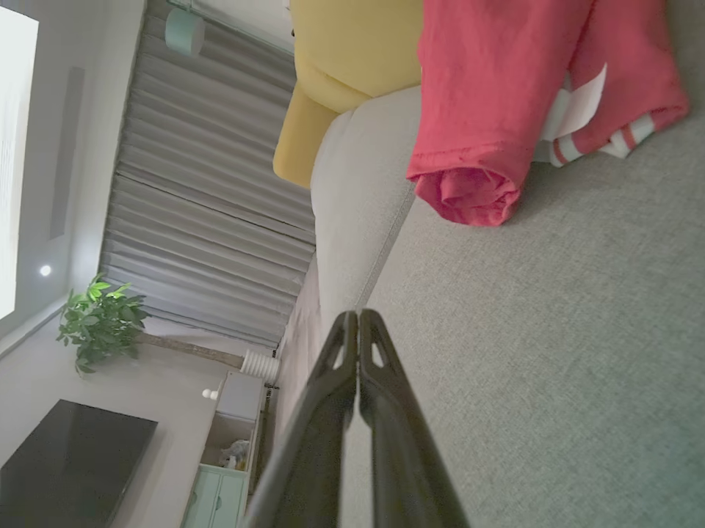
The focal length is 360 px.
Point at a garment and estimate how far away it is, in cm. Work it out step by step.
Location: (501, 94)
Opposite edges: (421, 113), (686, 113)
Span in the image = 686 − 421 = 265 px
True span ≈ 13.4 cm
Depth = focal length × true span ÷ span in the image = 360 × 13.4 ÷ 265 = 18.2 cm
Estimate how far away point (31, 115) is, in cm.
249.6
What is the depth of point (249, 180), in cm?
350.6
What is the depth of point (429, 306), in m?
0.268
